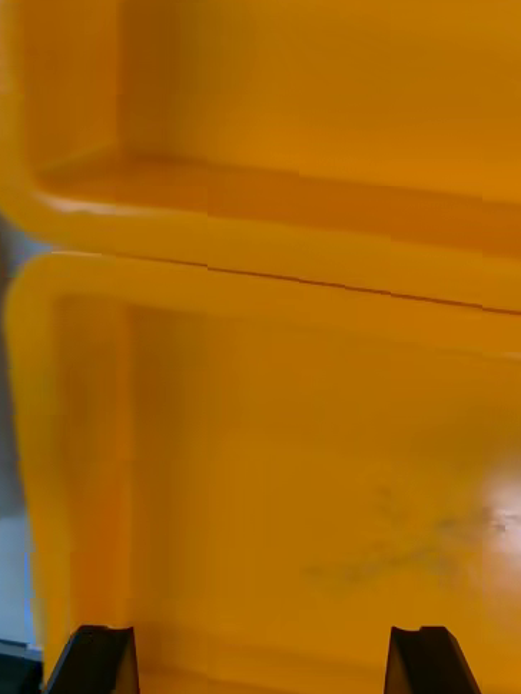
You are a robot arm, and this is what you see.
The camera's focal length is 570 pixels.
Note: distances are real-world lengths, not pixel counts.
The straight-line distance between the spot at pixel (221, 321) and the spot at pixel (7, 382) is 11.4 cm.
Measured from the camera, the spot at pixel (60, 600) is 23.6 cm away.
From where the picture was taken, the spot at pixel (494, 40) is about 18.8 cm away.
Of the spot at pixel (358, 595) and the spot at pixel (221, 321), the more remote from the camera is the spot at pixel (358, 595).
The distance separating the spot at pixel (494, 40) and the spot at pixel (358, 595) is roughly 26.1 cm.
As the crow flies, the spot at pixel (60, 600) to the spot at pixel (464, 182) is 23.3 cm.
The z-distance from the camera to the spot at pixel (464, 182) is 20.7 cm.
